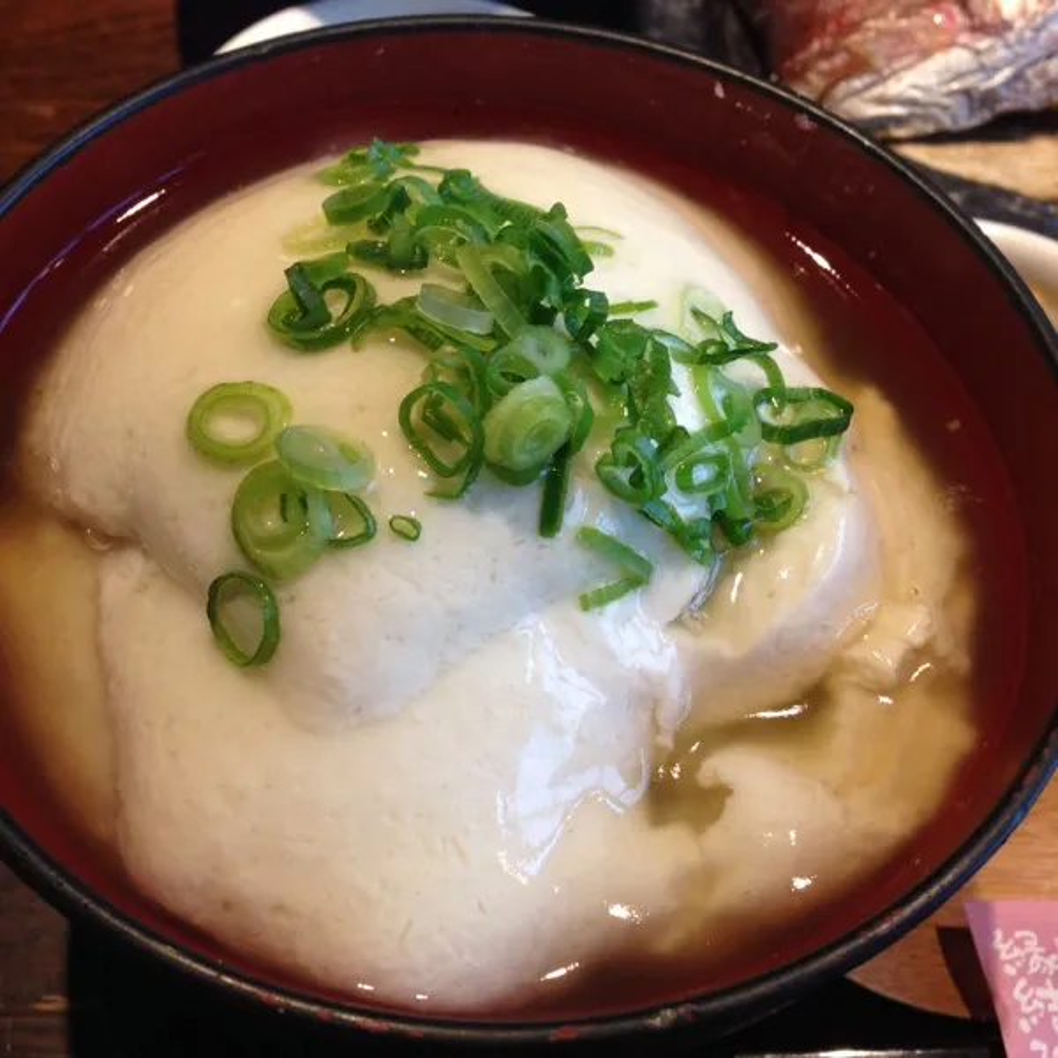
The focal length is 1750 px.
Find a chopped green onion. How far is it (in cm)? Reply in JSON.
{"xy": [279, 521], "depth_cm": 18.7}
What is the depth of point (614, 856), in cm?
19.6
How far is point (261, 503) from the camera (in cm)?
18.7
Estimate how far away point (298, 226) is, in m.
0.212
